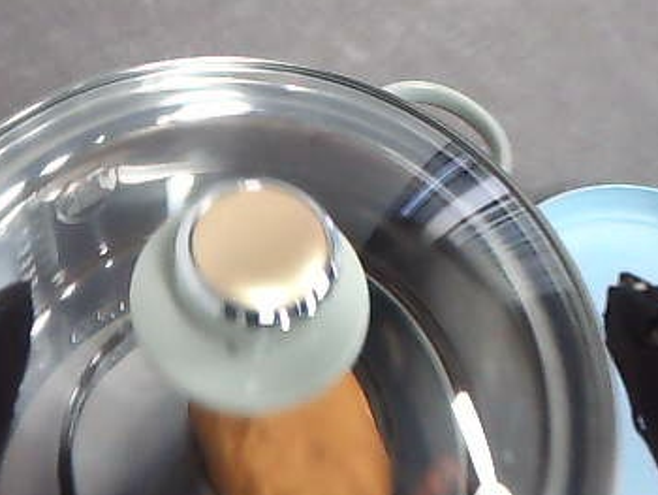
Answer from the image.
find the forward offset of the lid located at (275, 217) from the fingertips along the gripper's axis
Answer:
10.9 centimeters
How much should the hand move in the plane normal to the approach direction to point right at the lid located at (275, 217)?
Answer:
left by 1.4 centimeters, down by 3.8 centimeters
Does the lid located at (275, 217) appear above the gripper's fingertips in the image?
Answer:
yes
